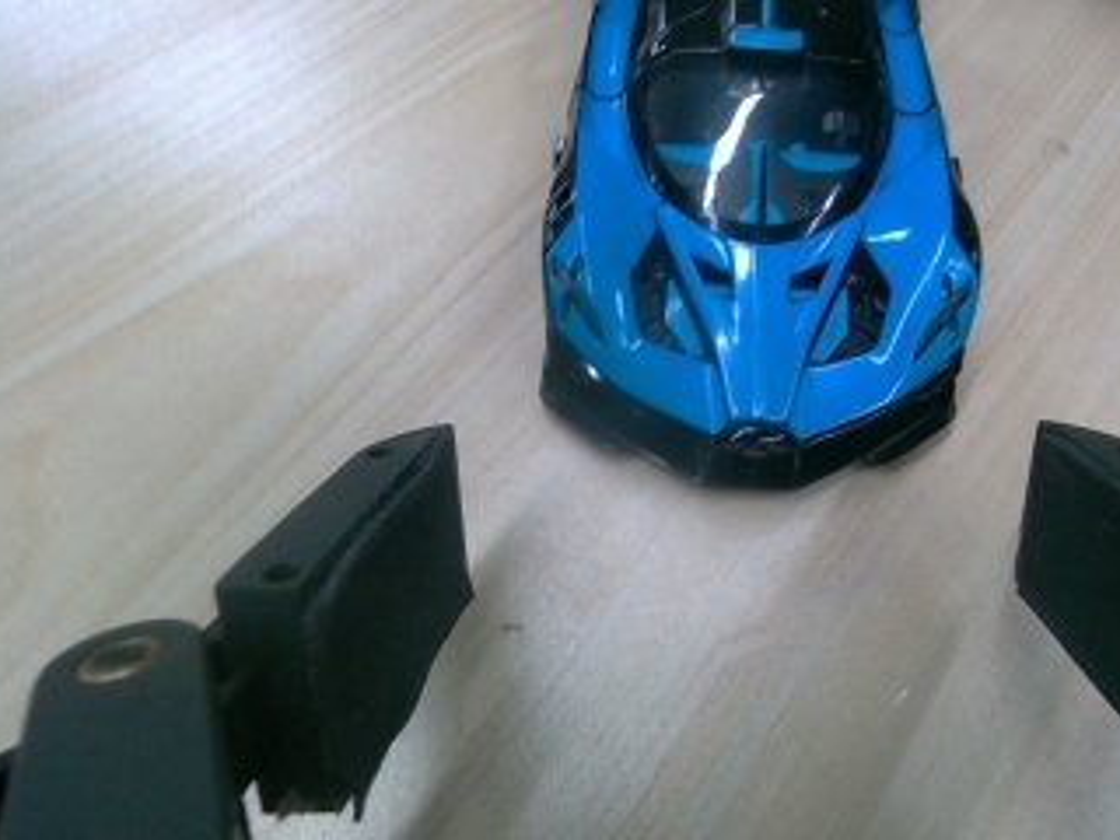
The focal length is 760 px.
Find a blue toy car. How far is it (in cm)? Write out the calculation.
Location: (764, 253)
Endpoints: (544, 243), (978, 243)
Size in pixels = 978 - 544 = 434 px
Actual size ≈ 6.9 cm
Depth = focal length · actual size / size in pixels = 760 · 6.9 / 434 = 12.1 cm
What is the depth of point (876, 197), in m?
0.12
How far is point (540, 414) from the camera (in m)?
0.13
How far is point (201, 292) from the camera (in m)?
0.14
